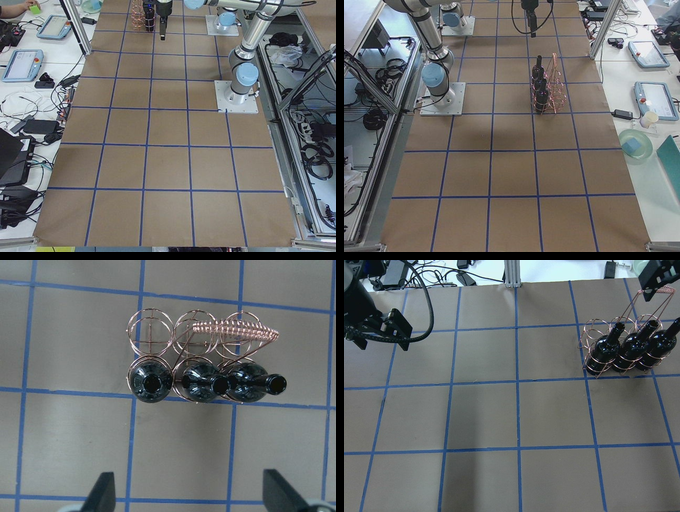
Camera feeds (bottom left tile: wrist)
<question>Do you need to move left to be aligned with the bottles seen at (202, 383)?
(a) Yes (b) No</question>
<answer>(b) No</answer>
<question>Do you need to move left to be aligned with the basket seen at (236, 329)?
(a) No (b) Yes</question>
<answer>(a) No</answer>
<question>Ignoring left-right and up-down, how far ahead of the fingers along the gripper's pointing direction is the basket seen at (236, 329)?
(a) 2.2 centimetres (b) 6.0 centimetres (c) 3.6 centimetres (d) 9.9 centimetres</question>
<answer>(d) 9.9 centimetres</answer>
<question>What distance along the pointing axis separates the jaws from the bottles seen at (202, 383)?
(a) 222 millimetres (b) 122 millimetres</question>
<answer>(a) 222 millimetres</answer>
